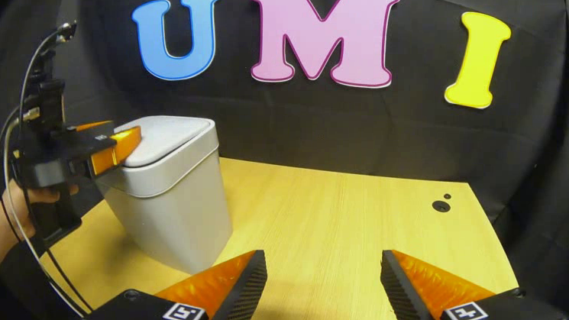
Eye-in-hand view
measured depth of the spot at (134, 115) (millimetres) = 762
how much farther the spot at (357, 231) is than the spot at (348, 302) (millimetres) = 170
3D dist the spot at (134, 115) to the spot at (156, 137) (millimetres) = 544
the spot at (156, 137) distance from lens (millimetres) = 364
the spot at (146, 246) distance from viewpoint (millimetres) = 439
the spot at (462, 192) depth value (millimetres) = 634
the spot at (520, 139) camera depth (millimetres) = 496
